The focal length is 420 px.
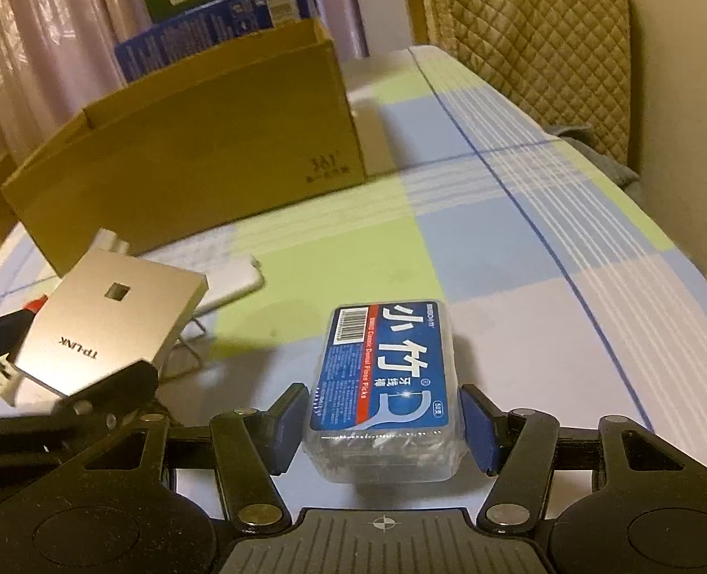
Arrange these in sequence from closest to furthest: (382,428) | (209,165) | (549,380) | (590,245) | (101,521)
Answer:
(101,521) → (382,428) → (549,380) → (590,245) → (209,165)

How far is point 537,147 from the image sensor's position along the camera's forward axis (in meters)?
0.347

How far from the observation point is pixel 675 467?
0.058m

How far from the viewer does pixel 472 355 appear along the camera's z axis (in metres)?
0.209

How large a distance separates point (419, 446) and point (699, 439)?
0.142 metres

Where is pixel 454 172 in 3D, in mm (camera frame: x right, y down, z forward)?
(85, -98, 343)

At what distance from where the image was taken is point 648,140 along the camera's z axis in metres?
0.735

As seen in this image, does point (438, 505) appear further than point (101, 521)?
Yes

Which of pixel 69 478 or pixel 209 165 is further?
pixel 209 165

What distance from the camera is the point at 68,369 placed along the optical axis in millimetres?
160

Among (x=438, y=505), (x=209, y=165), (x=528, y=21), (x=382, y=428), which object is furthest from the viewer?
(x=528, y=21)

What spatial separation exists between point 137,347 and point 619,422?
184 mm

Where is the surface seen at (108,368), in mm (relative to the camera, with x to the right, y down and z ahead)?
(-110, 36, 164)

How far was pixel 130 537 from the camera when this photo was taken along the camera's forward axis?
4.7 cm

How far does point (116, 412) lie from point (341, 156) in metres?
0.269

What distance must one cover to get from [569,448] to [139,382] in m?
0.149

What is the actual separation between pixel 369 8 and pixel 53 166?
3.440ft

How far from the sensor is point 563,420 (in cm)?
16.8

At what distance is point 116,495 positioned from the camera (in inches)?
2.22

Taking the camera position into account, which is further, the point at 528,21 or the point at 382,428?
the point at 528,21

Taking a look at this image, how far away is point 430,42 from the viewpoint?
2.222 ft

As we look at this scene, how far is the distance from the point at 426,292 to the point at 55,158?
0.324m

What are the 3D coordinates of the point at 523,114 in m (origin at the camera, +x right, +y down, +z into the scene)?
(0.180, -0.186, 0.401)
